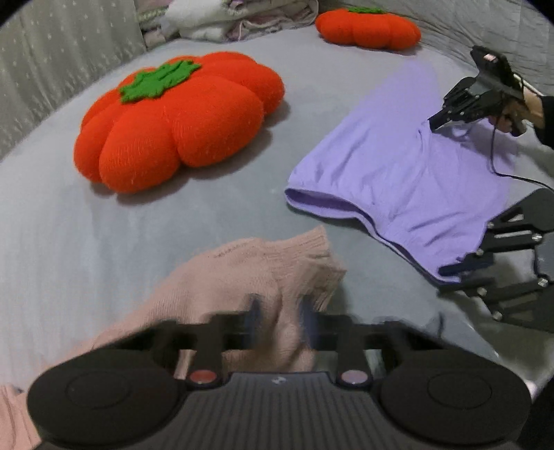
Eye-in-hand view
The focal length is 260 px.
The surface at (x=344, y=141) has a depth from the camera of 0.348m.
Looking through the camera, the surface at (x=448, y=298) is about 0.222m away.
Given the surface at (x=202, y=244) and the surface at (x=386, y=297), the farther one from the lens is the surface at (x=202, y=244).
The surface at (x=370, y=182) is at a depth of 0.297m.
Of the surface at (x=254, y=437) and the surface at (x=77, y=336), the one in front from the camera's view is the surface at (x=254, y=437).
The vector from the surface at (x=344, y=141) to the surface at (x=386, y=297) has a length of 0.231m.
